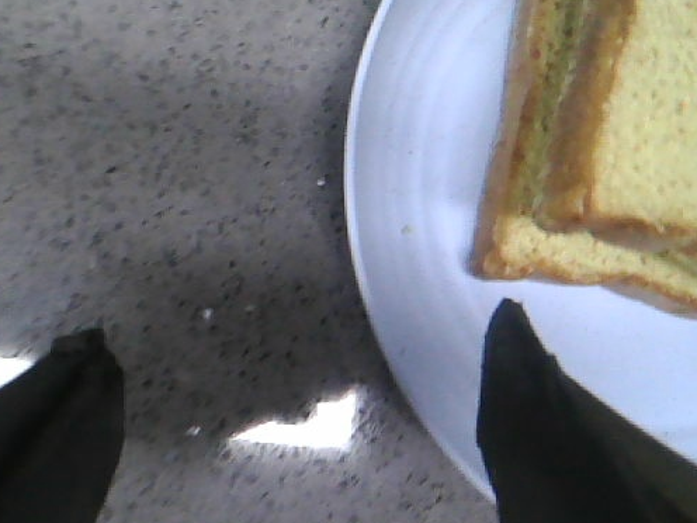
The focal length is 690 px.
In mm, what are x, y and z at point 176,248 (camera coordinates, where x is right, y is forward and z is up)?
(-54, 213, 4)

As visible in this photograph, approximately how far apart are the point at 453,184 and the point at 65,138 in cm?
12.4

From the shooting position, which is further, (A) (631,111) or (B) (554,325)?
(B) (554,325)

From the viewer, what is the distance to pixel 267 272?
0.720 ft

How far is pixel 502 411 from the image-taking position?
10.8 centimetres

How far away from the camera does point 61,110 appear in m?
0.21

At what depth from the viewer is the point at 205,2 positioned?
220mm

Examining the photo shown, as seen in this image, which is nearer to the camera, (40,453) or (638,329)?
(40,453)

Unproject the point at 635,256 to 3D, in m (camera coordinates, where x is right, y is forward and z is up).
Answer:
(0.089, 0.221, 0.002)

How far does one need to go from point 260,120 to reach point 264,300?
0.06 meters

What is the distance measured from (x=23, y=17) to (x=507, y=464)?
0.631ft

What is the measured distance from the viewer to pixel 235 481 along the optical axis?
0.21 meters

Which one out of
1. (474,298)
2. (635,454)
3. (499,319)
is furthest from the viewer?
(474,298)

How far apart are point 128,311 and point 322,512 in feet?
0.28

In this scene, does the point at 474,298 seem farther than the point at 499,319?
Yes

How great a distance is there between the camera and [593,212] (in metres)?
0.17

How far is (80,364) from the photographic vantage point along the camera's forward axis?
9.5 cm

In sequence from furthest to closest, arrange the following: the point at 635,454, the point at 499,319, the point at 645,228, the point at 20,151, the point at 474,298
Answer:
the point at 474,298 > the point at 20,151 > the point at 645,228 > the point at 499,319 > the point at 635,454

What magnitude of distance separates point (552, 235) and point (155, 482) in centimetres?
14.3

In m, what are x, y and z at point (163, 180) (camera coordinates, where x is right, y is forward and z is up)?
(-0.058, 0.213, 0.025)

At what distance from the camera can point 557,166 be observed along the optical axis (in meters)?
0.18

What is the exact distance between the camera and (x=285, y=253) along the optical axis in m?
0.22

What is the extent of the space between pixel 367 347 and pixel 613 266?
81 millimetres
